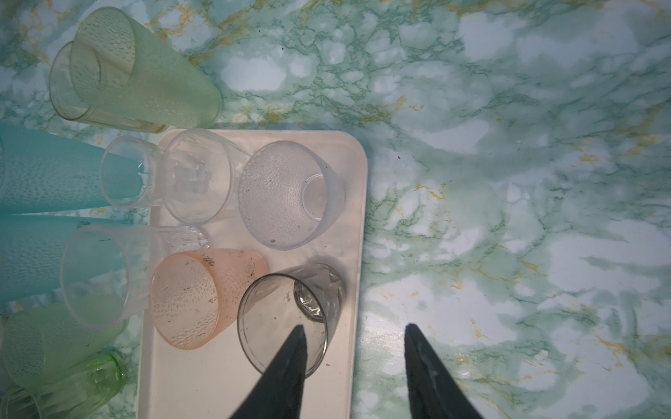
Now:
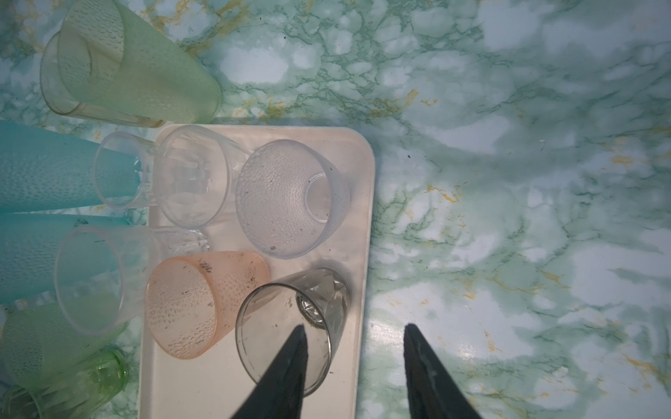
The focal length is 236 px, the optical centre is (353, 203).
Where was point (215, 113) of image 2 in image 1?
[216, 119]
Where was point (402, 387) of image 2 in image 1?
[396, 377]
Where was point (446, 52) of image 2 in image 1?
[431, 62]
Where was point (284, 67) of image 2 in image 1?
[282, 76]
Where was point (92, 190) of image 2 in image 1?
[95, 192]
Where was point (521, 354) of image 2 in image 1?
[505, 340]
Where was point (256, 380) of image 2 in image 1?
[258, 369]
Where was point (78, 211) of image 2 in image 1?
[78, 214]
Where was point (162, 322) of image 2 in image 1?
[165, 316]
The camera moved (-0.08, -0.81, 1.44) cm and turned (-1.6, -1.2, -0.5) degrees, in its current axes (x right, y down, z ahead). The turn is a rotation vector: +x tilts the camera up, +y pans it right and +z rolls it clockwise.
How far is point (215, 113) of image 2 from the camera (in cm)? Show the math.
Match in image 1: (216, 119)
Lens distortion: small
Without the rotation = (216, 119) rotated by (1.6, 1.2, 0.5) degrees = (222, 111)
Parallax in x = 222 - 215 = 7 px, too small to triangulate
Depth by eye ≈ 26.8 cm
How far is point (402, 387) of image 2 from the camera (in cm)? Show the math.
Match in image 1: (396, 377)
Lens distortion: small, but non-square pixels can throw off triangulation
Depth by eye ≈ 21.8 cm
